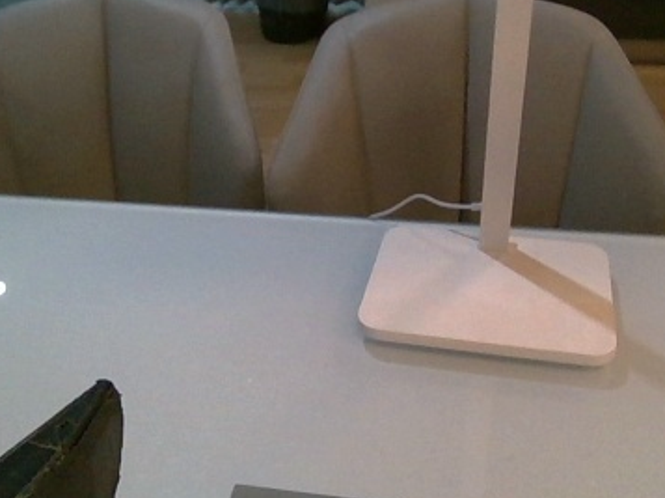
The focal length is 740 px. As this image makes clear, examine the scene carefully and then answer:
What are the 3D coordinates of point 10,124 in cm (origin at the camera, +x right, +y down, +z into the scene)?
(-41.9, -16.3, 98.1)

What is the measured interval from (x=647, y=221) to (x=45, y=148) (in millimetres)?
758

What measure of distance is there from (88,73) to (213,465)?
631 mm

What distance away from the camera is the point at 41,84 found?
96.9 cm

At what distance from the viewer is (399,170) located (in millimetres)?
955

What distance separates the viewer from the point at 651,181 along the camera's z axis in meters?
0.820

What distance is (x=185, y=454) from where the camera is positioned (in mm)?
534

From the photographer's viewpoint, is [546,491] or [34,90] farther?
[34,90]

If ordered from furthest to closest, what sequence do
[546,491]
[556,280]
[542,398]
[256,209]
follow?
1. [256,209]
2. [556,280]
3. [542,398]
4. [546,491]

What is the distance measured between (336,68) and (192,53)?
18.3 centimetres

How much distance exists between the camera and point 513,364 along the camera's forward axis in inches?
24.00

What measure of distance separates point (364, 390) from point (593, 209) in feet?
1.438

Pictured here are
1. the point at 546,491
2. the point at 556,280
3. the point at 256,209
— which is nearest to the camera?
the point at 546,491

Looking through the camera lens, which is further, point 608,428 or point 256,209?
point 256,209

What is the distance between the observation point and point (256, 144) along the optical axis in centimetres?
90.5

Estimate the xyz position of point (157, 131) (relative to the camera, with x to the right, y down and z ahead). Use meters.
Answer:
(-0.224, -0.151, 0.962)

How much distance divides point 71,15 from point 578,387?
2.540 ft

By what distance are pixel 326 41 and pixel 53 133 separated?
0.380 meters

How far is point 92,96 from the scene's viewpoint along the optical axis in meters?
0.977

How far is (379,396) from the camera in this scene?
583 mm

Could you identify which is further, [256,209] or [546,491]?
[256,209]

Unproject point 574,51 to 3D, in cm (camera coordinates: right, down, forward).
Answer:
(29.0, -23.7, 87.5)

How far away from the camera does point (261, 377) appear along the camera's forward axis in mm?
604
